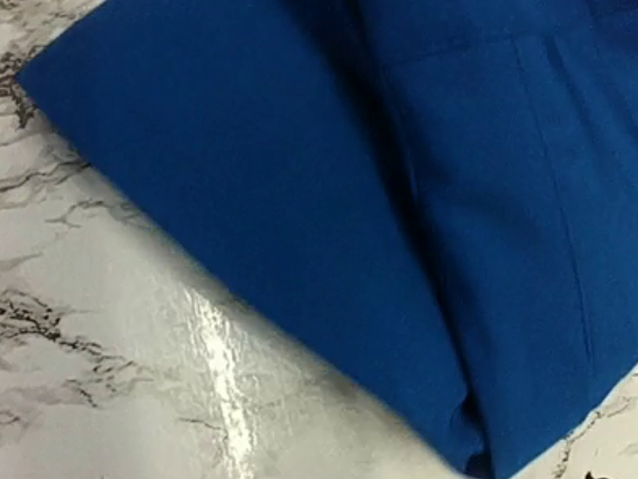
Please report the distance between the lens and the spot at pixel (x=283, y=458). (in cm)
16.5 cm
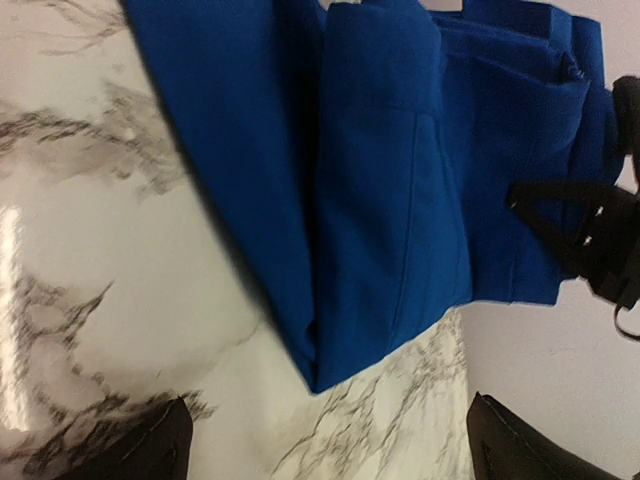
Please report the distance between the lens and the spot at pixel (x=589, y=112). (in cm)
16.0 cm
